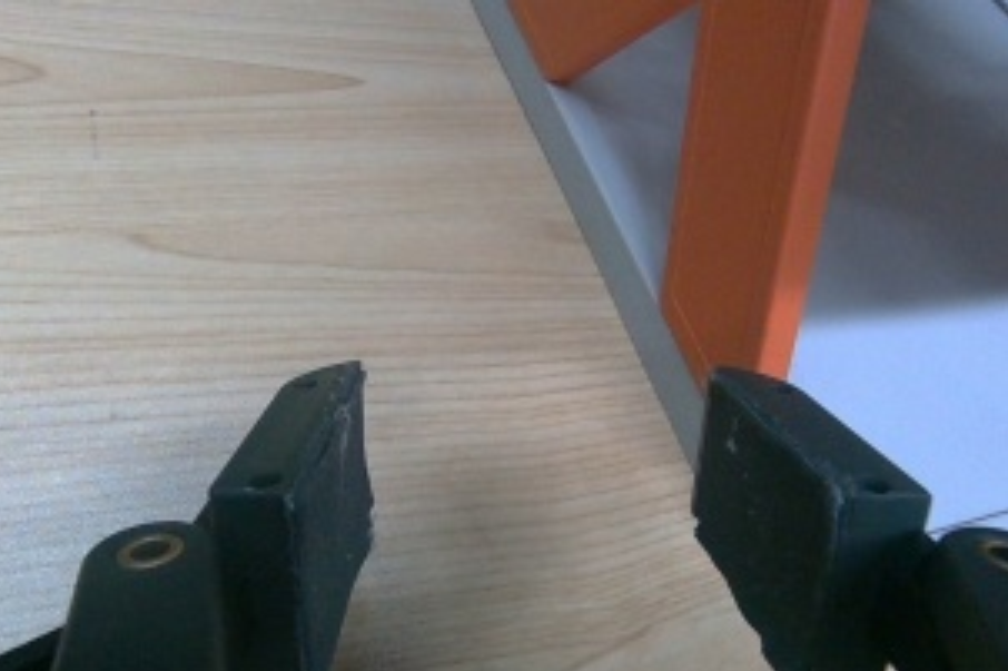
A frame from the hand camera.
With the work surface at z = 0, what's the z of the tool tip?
~2.3 cm
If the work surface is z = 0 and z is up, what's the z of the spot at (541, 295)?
~0.0 cm
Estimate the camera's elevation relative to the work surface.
~11.7 cm
